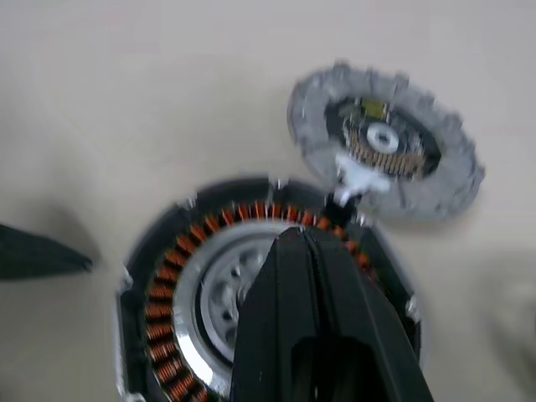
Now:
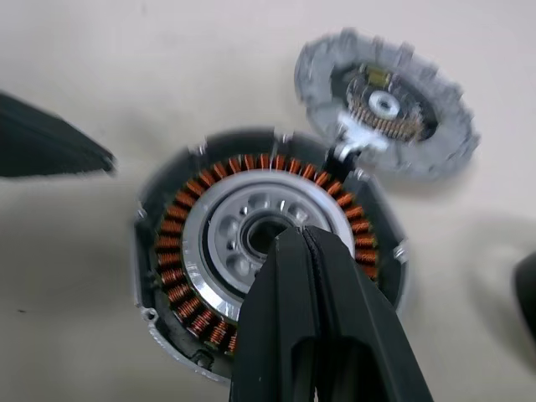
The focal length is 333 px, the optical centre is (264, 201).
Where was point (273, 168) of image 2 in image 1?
[269, 217]
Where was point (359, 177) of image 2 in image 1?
[362, 223]
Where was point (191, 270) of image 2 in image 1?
[183, 342]
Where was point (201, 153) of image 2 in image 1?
[191, 206]
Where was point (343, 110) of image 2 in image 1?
[341, 148]
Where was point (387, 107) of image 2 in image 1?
[386, 140]
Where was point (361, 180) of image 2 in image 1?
[364, 226]
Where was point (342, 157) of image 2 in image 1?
[342, 202]
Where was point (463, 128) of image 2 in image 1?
[467, 159]
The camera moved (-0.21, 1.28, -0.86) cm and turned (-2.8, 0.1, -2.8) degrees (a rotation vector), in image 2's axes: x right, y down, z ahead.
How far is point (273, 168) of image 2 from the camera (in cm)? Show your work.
Same point in image 1: (269, 217)
Lens distortion: small
Corrected for the turn = (269, 217) rotated by (2.8, -0.1, 2.8) degrees = (268, 201)
Shift in y = 201 - 168 = 33 px
Pixels from centre = 201 - 201 = 0 px
Depth = (focal length × move down - pixels from centre × move ahead) / shift = (333 × 1.28 - 0 × (-0.86)) / 33 = (426.24 - 0) / 33 = 426.24 / 33 = 12.9 cm
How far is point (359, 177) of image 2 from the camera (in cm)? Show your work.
Same point in image 1: (362, 223)
Lens distortion: small
Corrected for the turn = (362, 223) rotated by (2.8, -0.1, 2.8) degrees = (360, 211)
Shift in y = 211 - 177 = 34 px
Pixels from centre = 211 - 201 = 10 px
Depth = (focal length × move down - pixels from centre × move ahead) / shift = (333 × 1.28 - 10 × (-0.86)) / 34 = (426.24 - (-8.6)) / 34 = 434.84 / 34 = 12.8 cm
